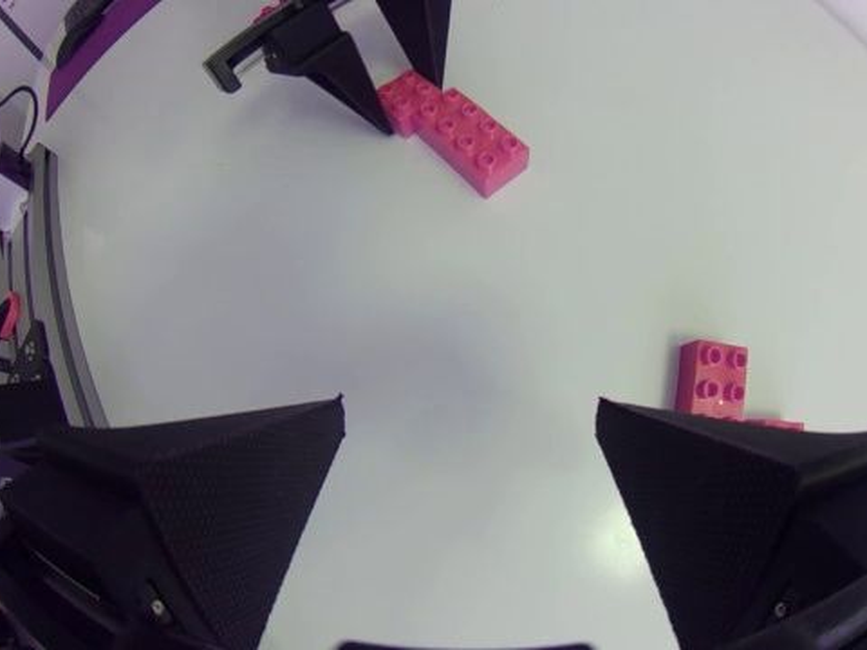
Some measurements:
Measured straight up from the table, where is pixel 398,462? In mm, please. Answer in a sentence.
Relative to the table, the height of pixel 398,462 is 0mm.
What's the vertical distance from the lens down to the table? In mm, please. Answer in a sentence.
The camera is 195mm above the table.
